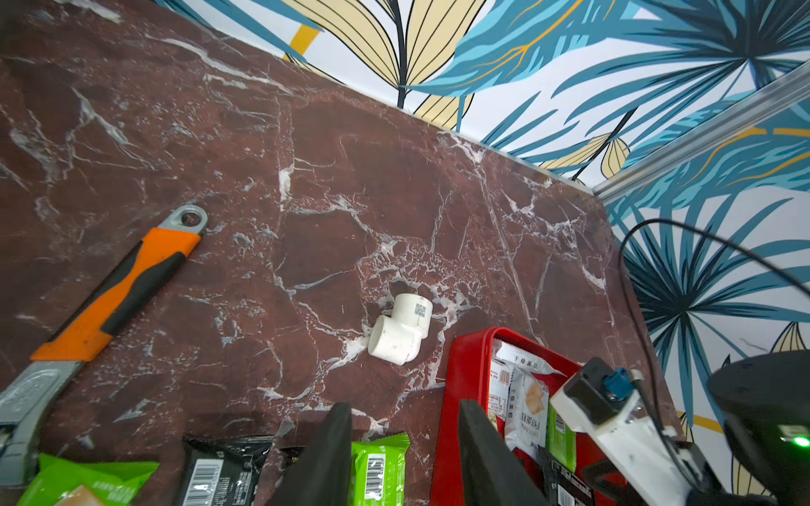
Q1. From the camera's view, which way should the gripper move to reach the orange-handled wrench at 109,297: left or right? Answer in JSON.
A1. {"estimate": "left"}

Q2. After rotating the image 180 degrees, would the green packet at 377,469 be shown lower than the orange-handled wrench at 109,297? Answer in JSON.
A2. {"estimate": "no"}

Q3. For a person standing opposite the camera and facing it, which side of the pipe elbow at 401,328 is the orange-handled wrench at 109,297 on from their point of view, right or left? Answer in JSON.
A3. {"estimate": "right"}

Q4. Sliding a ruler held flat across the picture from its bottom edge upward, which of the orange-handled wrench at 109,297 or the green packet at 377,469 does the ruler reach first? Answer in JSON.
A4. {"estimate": "the green packet"}

